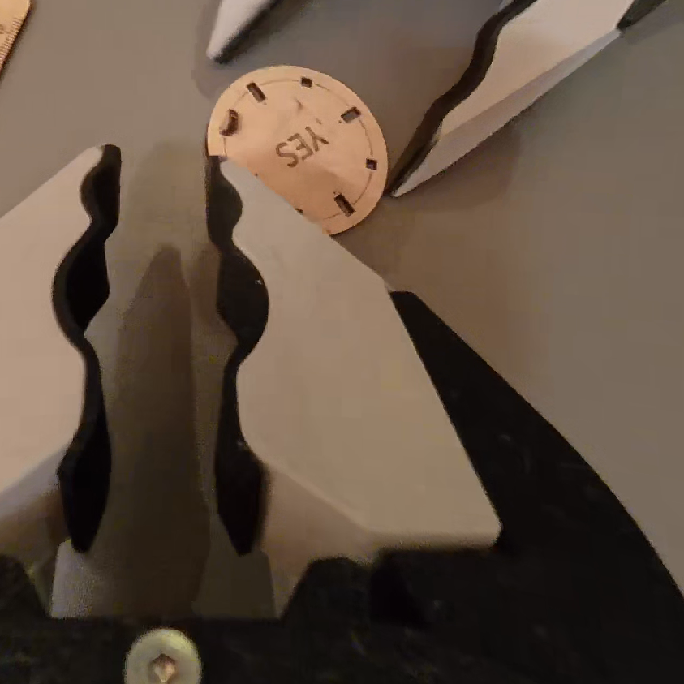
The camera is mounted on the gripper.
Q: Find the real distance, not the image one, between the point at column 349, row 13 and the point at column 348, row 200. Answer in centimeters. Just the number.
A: 6.5
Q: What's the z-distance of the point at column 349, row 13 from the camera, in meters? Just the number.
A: 0.199
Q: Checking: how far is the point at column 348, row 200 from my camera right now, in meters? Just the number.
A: 0.185
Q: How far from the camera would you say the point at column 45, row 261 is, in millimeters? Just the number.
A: 91
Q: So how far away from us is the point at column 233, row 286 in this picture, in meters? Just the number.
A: 0.106
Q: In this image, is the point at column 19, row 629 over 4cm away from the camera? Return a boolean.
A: true
